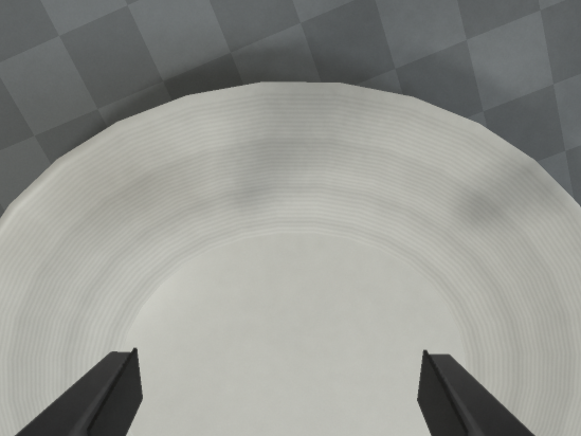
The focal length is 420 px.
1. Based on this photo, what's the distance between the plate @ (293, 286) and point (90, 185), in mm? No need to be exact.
About 81 millimetres.
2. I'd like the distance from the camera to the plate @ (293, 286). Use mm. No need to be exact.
About 166 millimetres.
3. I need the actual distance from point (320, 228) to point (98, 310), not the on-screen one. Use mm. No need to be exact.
About 91 millimetres.
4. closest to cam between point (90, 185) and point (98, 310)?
Point (90, 185).
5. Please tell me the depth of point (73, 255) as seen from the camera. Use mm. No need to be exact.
About 148 millimetres.
